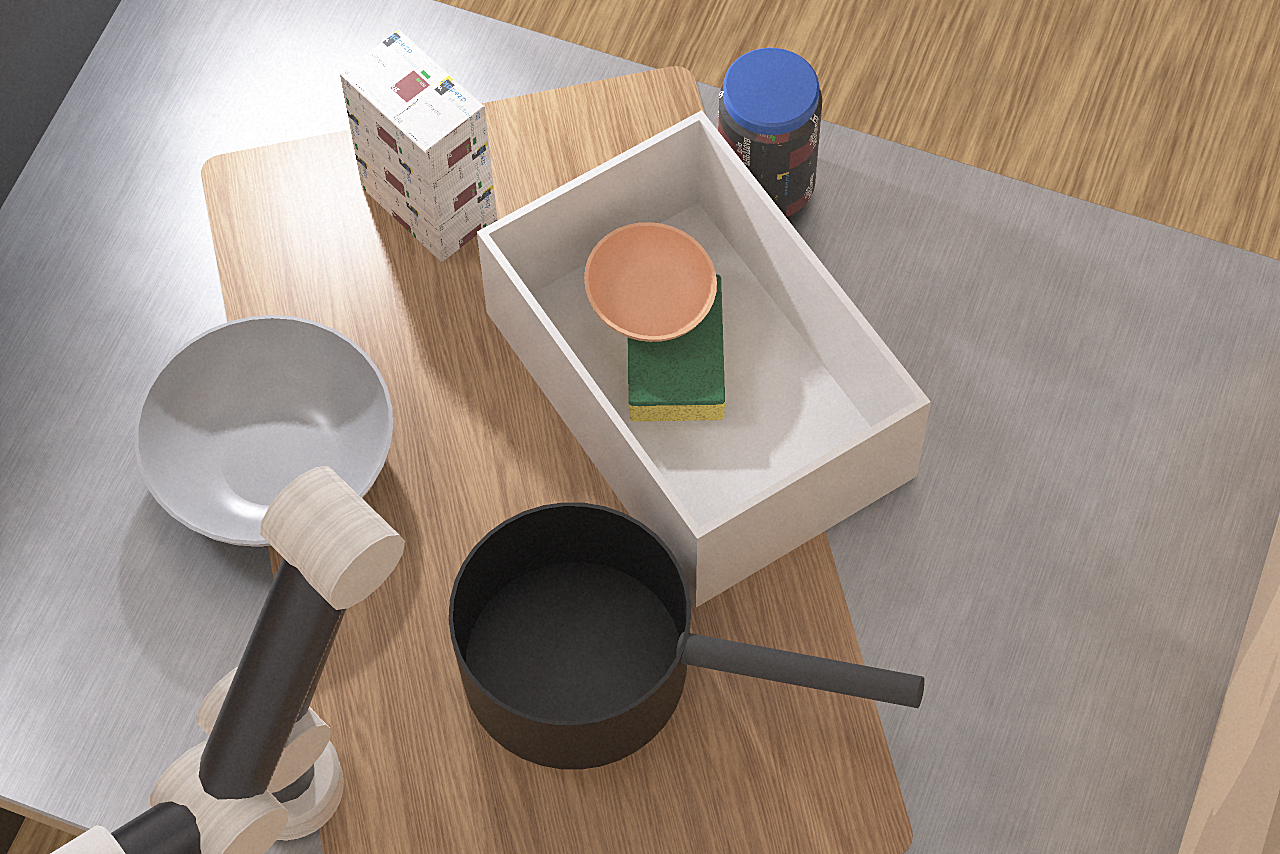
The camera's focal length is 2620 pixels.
Input: Can you tell how far the bowl @ 258,421 is from the camera?
Output: Approx. 201 centimeters.
Input: What's the depth of the box @ 420,145 in this frame?
Output: Approx. 194 centimeters.
Input: distance from camera to the pot @ 601,639?
Output: Approx. 192 centimeters.
Input: Estimate, in the real 3D scene, the distance from the box @ 420,145 to point 615,364.
Output: Approx. 23 centimeters.
Input: What's the spatial distance between the jar @ 774,122 and the pot @ 601,639?
Output: Approx. 41 centimeters.
